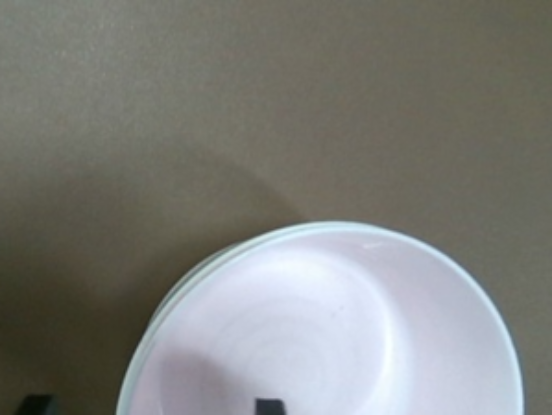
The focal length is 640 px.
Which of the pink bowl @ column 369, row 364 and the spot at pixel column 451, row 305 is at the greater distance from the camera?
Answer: The pink bowl @ column 369, row 364.
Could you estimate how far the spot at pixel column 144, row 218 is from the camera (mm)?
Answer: 205 mm.
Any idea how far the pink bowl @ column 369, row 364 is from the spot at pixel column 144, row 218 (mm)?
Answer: 90 mm.
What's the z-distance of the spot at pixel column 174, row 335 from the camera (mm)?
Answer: 204 mm.
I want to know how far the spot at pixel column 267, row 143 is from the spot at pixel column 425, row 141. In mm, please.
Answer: 59 mm.
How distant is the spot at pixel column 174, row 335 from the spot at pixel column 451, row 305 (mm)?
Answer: 85 mm.
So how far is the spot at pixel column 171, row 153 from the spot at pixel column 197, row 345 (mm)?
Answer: 63 mm.
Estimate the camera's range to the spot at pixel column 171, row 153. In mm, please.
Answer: 206 mm.
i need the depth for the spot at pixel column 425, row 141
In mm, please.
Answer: 235 mm.
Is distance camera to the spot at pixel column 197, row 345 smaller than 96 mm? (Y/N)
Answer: N.
